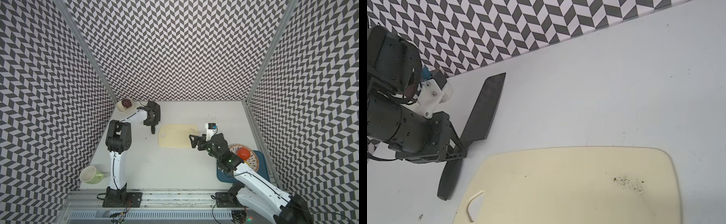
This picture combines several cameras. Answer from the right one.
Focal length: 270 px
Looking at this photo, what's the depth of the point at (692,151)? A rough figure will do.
Approximately 33 centimeters.

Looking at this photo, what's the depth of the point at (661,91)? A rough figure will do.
Approximately 40 centimeters.

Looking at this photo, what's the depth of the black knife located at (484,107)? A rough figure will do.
Approximately 52 centimeters.

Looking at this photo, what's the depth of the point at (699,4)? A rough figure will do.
Approximately 49 centimeters.

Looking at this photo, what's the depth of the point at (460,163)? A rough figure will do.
Approximately 44 centimeters.

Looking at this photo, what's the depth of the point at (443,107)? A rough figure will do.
Approximately 59 centimeters.

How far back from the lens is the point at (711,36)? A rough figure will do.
Approximately 44 centimeters.

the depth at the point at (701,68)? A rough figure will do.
Approximately 41 centimeters.

